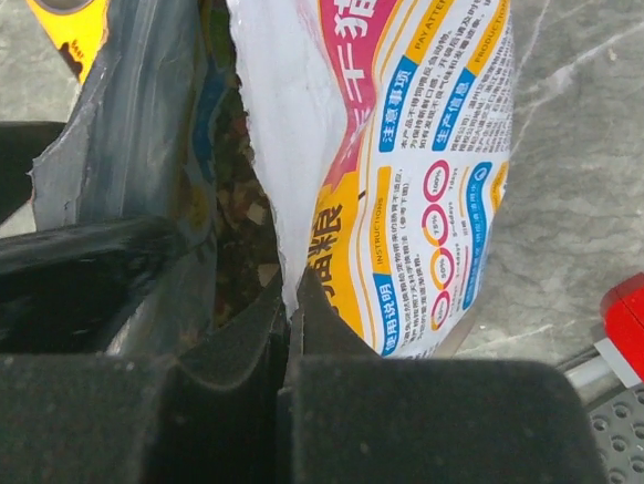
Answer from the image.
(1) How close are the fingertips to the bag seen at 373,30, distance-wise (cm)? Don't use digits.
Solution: eight centimetres
